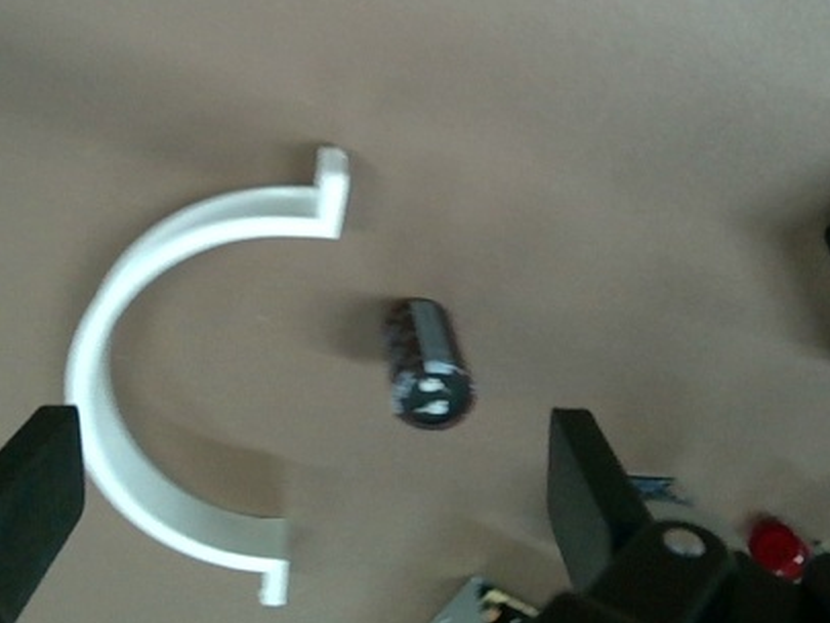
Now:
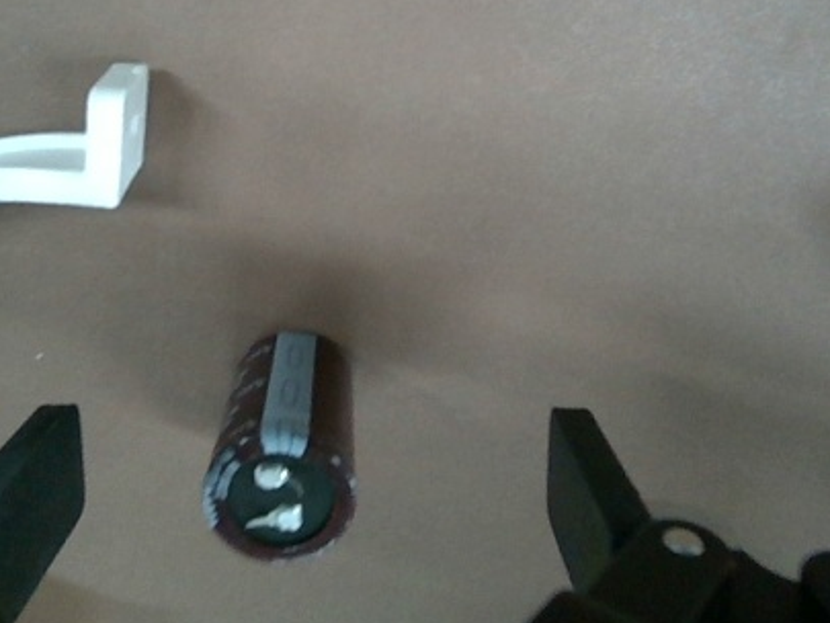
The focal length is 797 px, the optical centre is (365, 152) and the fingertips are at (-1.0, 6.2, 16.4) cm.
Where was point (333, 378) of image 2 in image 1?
[450, 328]
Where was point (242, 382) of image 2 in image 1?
[399, 332]
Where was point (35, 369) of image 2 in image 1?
[266, 333]
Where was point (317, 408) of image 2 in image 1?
[449, 347]
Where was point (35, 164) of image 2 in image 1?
[281, 213]
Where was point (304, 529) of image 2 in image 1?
[449, 412]
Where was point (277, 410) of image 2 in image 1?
[430, 349]
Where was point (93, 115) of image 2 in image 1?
[323, 185]
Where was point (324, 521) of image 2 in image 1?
[459, 407]
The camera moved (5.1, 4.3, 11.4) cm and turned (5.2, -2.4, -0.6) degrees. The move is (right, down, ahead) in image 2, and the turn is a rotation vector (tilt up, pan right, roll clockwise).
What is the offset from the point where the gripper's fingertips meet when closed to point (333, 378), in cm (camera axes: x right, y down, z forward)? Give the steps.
Match in image 1: (450, 328)
Lens distortion: small
With the camera's turn undone = (450, 328) rotated by (-5.2, 2.4, 0.6) degrees = (484, 408)
Disparity in x = 484 − 333 = 151 px
Pixels from centre = 484 − 365 = 119 px
Depth = (focal length × move right − pixels from centre × move ahead) / disparity = (797 × 5.1 − 119 × 11.4) / 151 = (4064.7 − 1356.6) / 151 = 2708.1 / 151 = 17.9 cm
Right of the camera = (x − centre x) × depth / focal length = (333 − 365) × 17.9 / 797 = -0.7 cm
Down from the camera = (y − centre y) × depth / focal length = (378 − 152) × 17.9 / 797 = 5.1 cm
From the fingertips = (right, down, depth) − fingertips = (-0.7, 5.1, 17.9) − (-1.0, 6.2, 16.4) = (0.3, -1.1, 1.5) cm
Would the fingertips close on that exact spot? no
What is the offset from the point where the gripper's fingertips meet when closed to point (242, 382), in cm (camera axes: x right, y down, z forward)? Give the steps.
Match in image 1: (399, 332)
Lens distortion: small
With the camera's turn undone = (399, 332) rotated by (-5.2, 2.4, 0.6) degrees = (432, 411)
Disparity in x = 432 − 242 = 190 px
Pixels from centre = 432 − 365 = 67 px
Depth = (focal length × move right − pixels from centre × move ahead) / disparity = (797 × 5.1 − 67 × 11.4) / 190 = (4064.7 − 763.8) / 190 = 3300.9 / 190 = 17.4 cm
Right of the camera = (x − centre x) × depth / focal length = (242 − 365) × 17.4 / 797 = -2.7 cm
Down from the camera = (y − centre y) × depth / focal length = (382 − 152) × 17.4 / 797 = 5.0 cm
From the fingertips = (right, down, depth) − fingertips = (-2.7, 5.0, 17.4) − (-1.0, 6.2, 16.4) = (-1.7, -1.2, 1.0) cm
Would the fingertips close on that exact spot? maybe
